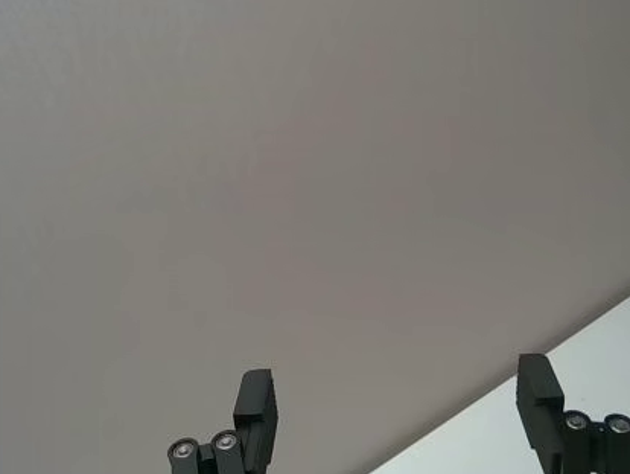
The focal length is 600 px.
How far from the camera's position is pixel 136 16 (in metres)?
0.291

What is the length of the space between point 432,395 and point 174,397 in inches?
6.96

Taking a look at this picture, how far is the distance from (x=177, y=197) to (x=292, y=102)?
8.1 cm

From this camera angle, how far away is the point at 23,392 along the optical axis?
12.28 inches

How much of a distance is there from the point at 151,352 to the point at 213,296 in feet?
0.141

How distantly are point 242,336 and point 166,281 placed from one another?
0.056 m

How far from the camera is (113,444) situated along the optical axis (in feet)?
1.104

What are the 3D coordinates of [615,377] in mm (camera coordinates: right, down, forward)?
(204, 95, 400)

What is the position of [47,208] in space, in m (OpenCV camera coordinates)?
(-0.127, -0.014, 0.296)

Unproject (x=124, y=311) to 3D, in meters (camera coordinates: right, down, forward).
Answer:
(-0.098, 0.038, 0.323)

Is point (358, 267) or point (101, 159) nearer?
point (101, 159)

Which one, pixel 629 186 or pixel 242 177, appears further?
pixel 629 186

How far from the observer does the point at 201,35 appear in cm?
30.5

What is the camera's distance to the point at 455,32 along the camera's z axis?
365 millimetres

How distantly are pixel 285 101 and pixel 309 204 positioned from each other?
61mm

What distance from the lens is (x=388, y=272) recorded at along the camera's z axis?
1.261 feet

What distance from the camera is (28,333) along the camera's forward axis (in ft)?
1.005

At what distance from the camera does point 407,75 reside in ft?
1.174

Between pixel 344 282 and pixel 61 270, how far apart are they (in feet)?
0.516

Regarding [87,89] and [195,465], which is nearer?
[195,465]

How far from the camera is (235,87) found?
31.8cm

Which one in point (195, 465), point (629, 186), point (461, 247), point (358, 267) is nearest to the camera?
point (195, 465)

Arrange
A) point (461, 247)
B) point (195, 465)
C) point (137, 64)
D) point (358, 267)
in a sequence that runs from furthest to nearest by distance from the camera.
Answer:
point (461, 247) > point (358, 267) > point (137, 64) > point (195, 465)
